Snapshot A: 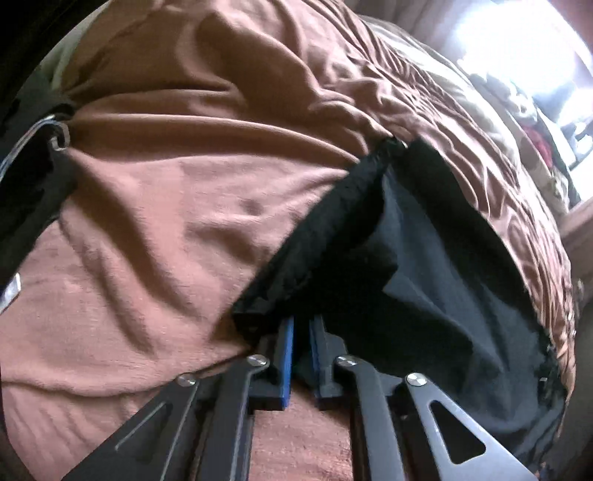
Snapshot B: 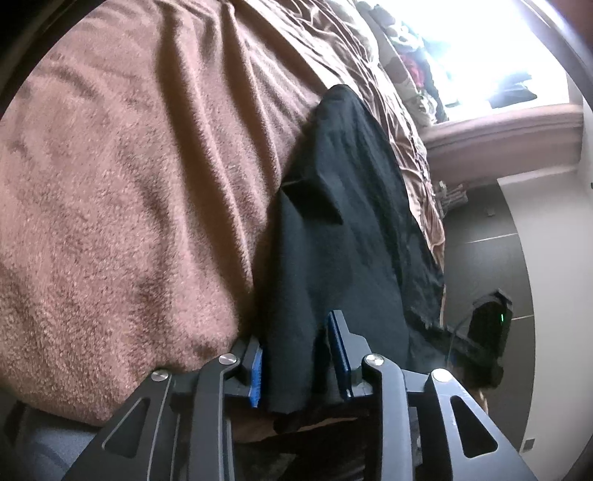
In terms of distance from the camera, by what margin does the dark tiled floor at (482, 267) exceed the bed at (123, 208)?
about 127.2 centimetres
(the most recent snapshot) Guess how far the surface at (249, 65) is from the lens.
about 12.6 centimetres
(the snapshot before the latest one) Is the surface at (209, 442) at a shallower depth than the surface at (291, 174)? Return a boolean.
true
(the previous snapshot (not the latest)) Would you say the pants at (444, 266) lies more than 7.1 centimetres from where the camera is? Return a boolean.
true
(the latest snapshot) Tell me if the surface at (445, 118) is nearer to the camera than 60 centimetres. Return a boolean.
false
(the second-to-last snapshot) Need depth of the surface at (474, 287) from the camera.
about 16.3 centimetres
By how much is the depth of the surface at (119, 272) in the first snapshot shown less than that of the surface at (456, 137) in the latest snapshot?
111.8 centimetres
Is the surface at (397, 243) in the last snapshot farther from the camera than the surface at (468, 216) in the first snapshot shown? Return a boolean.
true
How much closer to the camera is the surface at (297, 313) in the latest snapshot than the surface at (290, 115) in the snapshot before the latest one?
6.9 centimetres
